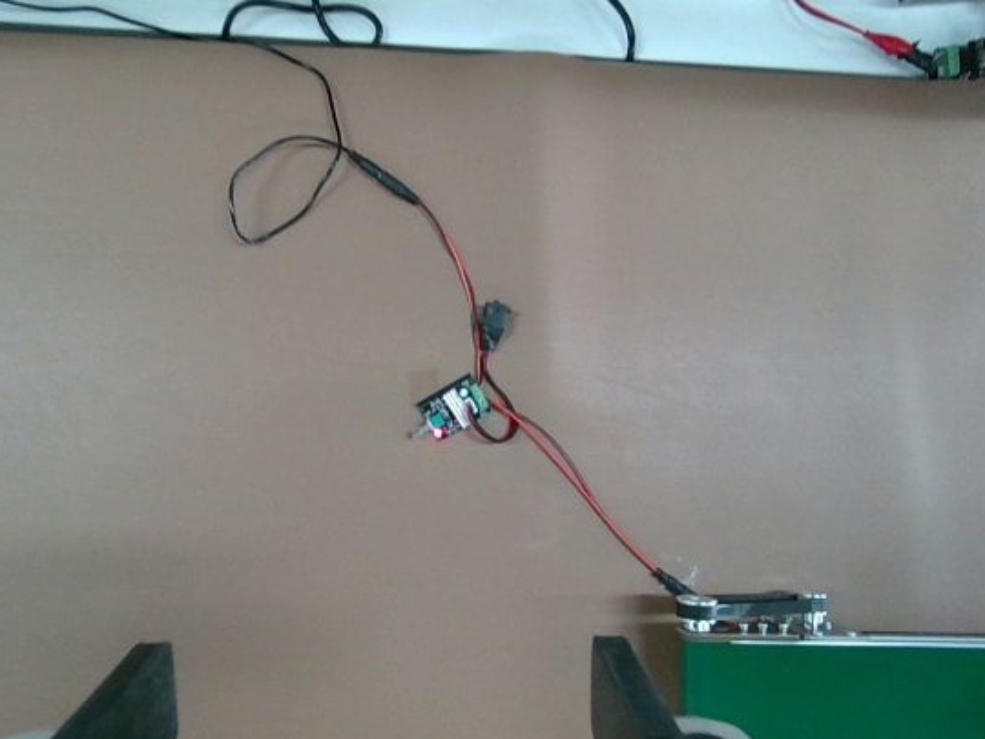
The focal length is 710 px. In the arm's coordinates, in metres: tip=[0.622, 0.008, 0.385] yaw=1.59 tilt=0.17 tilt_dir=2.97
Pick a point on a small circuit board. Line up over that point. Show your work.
Small circuit board: at (449, 411)
Where the gripper would land: (406, 506)
Error right in the picture ≈ 0.035 m
Error up in the picture ≈ 0.073 m
Picture right, in the arm's axes = (cos(yaw), sin(yaw)) = (cos(1.59), sin(1.59)) = (-0.019, 1.000)
Picture up, in the arm's axes = (-sin(yaw), cos(yaw)) = (-1.000, -0.019)
Move = error right × picture right + error up × picture up = 0.035 × (-0.019, 1.000) + 0.073 × (-1.000, -0.019) = (-0.074, 0.034) m
New position = tip + move = (0.622, 0.008) + (-0.074, 0.034) = (0.548, 0.042) m
Length of the move = √((-0.074)² + 0.034²) = 0.081 m
Lined up to begin with (within 0.02 m)? 0.081 ≥ 0.02, so no
